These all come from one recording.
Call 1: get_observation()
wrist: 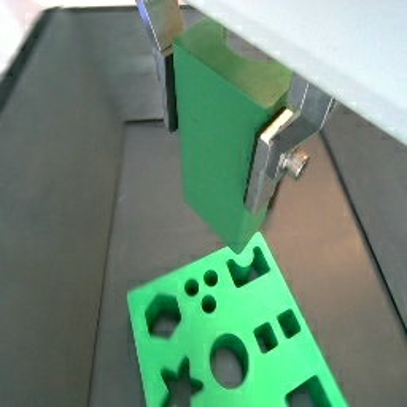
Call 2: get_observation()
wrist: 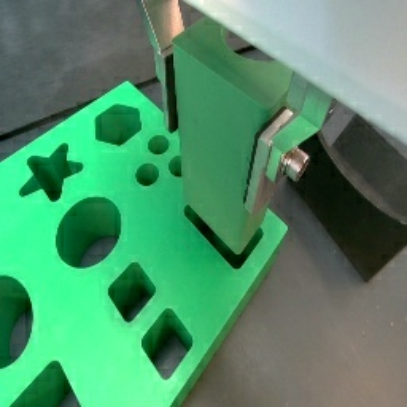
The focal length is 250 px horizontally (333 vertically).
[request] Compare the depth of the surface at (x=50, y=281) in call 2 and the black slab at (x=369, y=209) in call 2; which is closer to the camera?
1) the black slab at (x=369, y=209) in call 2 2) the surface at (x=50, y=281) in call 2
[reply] 2)
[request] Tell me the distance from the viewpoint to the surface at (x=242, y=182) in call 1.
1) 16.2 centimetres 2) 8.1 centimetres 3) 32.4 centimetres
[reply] 1)
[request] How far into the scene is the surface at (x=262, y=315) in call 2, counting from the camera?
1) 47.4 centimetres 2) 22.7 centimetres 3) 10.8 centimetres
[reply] 2)
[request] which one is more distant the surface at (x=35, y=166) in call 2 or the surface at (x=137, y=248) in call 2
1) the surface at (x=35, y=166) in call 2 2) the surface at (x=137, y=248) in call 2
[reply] 1)
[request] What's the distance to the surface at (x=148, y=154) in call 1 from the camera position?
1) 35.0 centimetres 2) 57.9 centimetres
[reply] 2)
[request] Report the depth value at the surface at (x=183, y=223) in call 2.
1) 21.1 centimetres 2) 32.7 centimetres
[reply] 1)
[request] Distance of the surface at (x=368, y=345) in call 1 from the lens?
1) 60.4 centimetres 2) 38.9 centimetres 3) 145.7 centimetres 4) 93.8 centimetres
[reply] 2)
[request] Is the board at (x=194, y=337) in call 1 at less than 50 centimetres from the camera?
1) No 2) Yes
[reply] 2)
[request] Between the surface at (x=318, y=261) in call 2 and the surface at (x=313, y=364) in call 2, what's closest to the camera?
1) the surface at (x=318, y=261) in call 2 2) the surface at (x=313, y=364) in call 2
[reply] 2)
